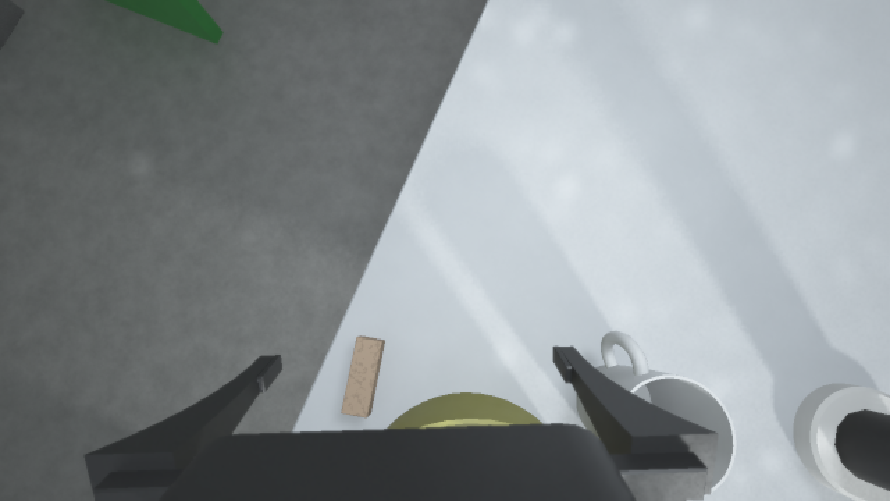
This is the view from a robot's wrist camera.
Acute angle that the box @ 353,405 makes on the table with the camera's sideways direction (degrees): 80
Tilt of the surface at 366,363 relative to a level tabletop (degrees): 0
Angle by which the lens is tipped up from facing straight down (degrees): 9
